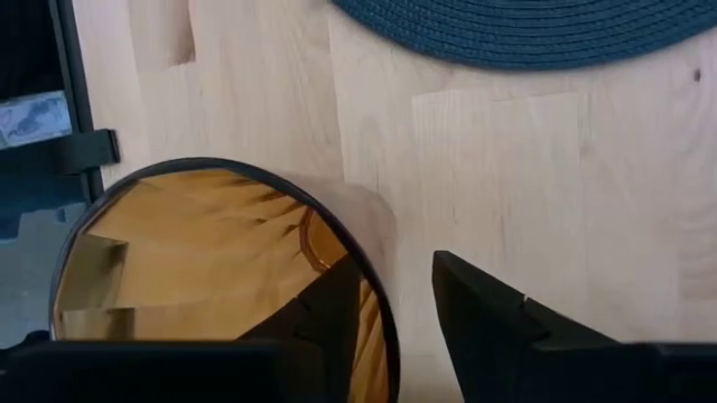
<question>Current distance from fingertips to the dark woven placemat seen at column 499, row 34 (centimeters)? No need to be exact.</question>
<answer>About 16 cm</answer>
